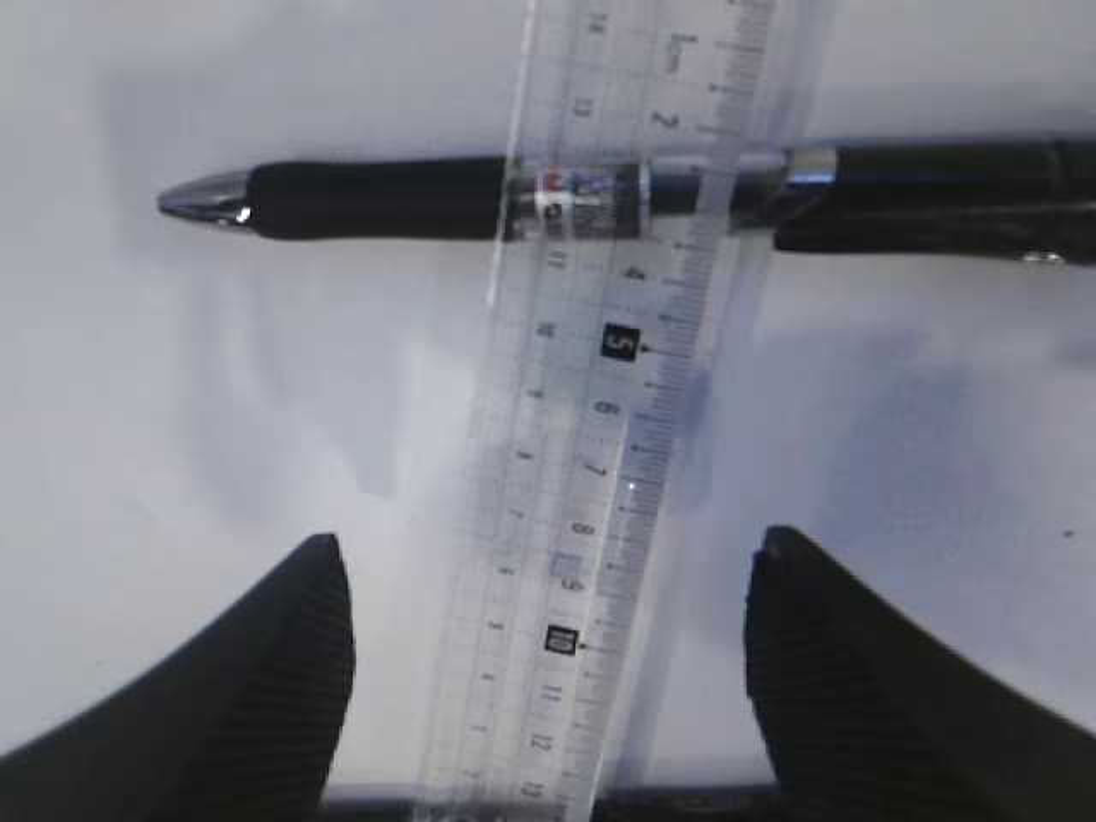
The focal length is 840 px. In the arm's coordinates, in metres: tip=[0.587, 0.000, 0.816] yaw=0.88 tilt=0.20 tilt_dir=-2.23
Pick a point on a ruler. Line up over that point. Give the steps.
Ruler: at (600, 324)
Where the gripper would land: (558, 502)
Error right in the picture ≈ 0.006 m
Error up in the picture ≈ 0.029 m
Picture right, in the arm's axes = (cos(yaw), sin(yaw)) = (cos(0.88), sin(0.88)) = (0.637, 0.771)
Picture up, in the arm's axes = (-sin(yaw), cos(yaw)) = (-0.771, 0.637)
Move = error right · picture right + error up · picture up = 0.006 · (0.637, 0.771) + 0.029 · (-0.771, 0.637) = (-0.019, 0.023) m
New position = tip + move = (0.587, 0.000) + (-0.019, 0.023) = (0.568, 0.023) m
Length of the move = √((-0.019)² + 0.023²) = 0.030 m
Lined up before the move (within 0.02 m)? 0.030 ≥ 0.02, so no
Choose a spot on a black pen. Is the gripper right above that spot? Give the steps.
Black pen: at (1014, 201)
Where the gripper would land: (558, 502)
Error right in the picture ≈ 0.057 m
Error up in the picture ≈ 0.051 m
Picture right, in the arm's axes = (cos(yaw), sin(yaw)) = (cos(0.88), sin(0.88)) = (0.637, 0.771)
Picture up, in the arm's axes = (-sin(yaw), cos(yaw)) = (-0.771, 0.637)
Move = error right · picture right + error up · picture up = 0.057 · (0.637, 0.771) + 0.051 · (-0.771, 0.637) = (-0.003, 0.076) m
New position = tip + move = (0.587, 0.000) + (-0.003, 0.076) = (0.584, 0.076) m
Length of the move = √((-0.003)² + 0.076²) = 0.076 m
Lined up (within 0.02 m)? 0.076 ≥ 0.02, so no
